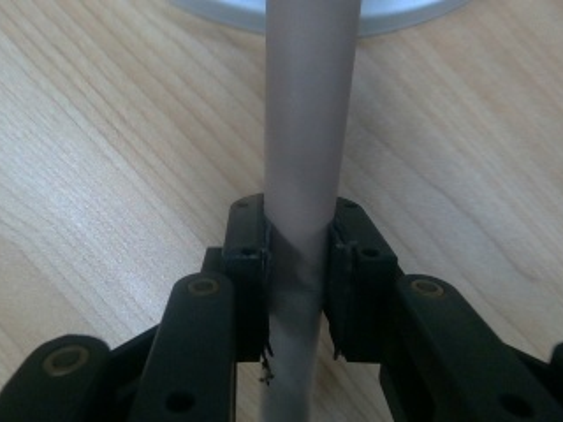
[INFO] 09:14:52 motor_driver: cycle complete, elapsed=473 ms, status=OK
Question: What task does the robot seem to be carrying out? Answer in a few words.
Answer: Gripping an upright pole

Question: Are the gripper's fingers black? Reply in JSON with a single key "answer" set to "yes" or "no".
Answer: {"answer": "yes"}

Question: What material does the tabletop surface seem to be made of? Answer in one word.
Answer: Wood

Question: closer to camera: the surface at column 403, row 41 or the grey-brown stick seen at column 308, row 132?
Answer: the grey-brown stick seen at column 308, row 132

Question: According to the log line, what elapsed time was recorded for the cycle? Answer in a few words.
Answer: 473 ms

